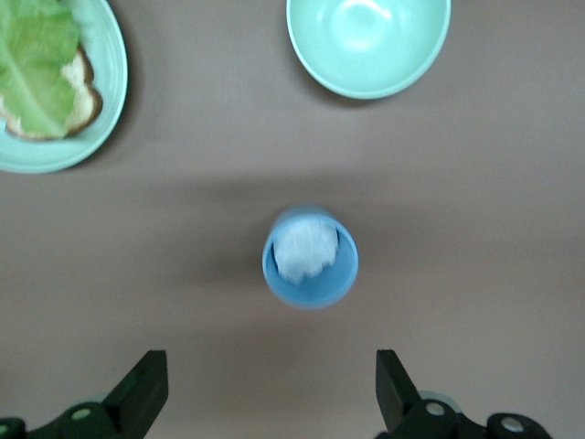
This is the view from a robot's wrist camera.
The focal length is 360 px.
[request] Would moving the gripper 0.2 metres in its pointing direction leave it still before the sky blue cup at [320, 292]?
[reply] no
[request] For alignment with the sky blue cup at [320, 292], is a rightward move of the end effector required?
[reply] yes
